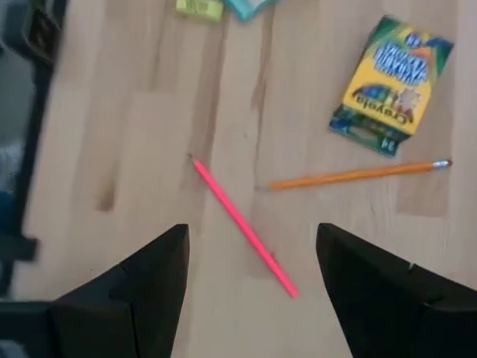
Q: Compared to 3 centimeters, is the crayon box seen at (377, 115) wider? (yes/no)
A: Yes.
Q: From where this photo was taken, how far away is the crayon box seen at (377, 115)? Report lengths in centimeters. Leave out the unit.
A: 29.5
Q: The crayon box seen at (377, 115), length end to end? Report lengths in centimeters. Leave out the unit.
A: 11.7
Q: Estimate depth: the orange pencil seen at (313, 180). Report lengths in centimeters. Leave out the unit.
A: 31.6
